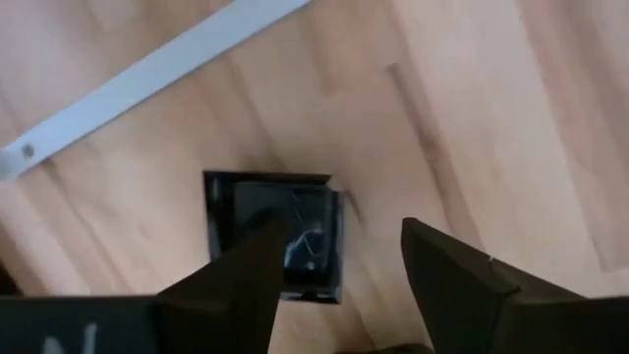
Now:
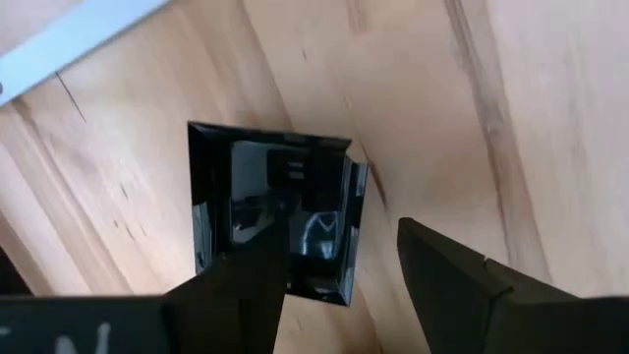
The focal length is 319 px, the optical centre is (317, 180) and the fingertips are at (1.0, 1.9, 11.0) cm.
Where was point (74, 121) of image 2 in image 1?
[98, 174]
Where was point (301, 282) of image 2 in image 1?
[297, 290]
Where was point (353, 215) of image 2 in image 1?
[337, 233]
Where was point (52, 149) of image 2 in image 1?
[77, 200]
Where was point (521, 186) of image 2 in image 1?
[458, 196]
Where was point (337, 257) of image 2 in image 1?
[327, 266]
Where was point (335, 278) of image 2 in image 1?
[327, 282]
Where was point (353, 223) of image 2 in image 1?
[337, 239]
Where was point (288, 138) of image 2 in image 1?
[281, 177]
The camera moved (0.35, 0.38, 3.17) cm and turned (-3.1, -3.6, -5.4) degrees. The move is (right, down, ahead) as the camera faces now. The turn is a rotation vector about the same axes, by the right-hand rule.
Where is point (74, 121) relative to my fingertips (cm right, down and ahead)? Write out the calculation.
In image 1: (98, 174)
Lens distortion: small
Corrected for the turn = (98, 174) rotated by (3.1, 3.6, 5.4) degrees = (128, 138)
Parallax in x = 128 - 74 = 54 px
Pixels from centre = 128 - 317 = -189 px
Depth = (focal length · move right - pixels from centre · move ahead) / parallax = (319 · 0.35 - (-189) · 3.17) / 54 = (111.65 - (-599.13)) / 54 = 710.78 / 54 = 13.2 cm
Right of the camera ≈ -10.2 cm
Down from the camera ≈ -2.5 cm
From the fingertips = (right, down, depth) - fingertips = (-10.2, -2.5, 13.2) - (1.0, 1.9, 11.0) = (-11.2, -4.4, 2.2) cm
Is that point where the fingertips would close? no
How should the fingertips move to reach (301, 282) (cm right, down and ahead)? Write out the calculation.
In image 1: (297, 290)
Lens distortion: small
Corrected for the turn = (297, 290) rotated by (3.1, 3.6, 5.4) degrees = (308, 269)
Parallax in y = 269 - 282 = -13 px
Pixels from centre = 269 - 180 = 89 px
Depth = (focal length · move down - pixels from centre · move ahead) / parallax = (319 · 0.38 - 89 · 3.17) / (-13) = (121.22 - 282.13) / (-13) = -160.91 / (-13) = 12.4 cm
Right of the camera = (x - centre x) · depth / focal length = (301 - 317) · 12.4 / 319 = -0.6 cm
Down from the camera = (y - centre y) · depth / focal length = (282 - 180) · 12.4 / 319 = 4.0 cm
From the fingertips = (right, down, depth) - fingertips = (-0.6, 4.0, 12.4) - (1.0, 1.9, 11.0) = (-1.6, 2.1, 1.4) cm
Is that point where the fingertips would close? no
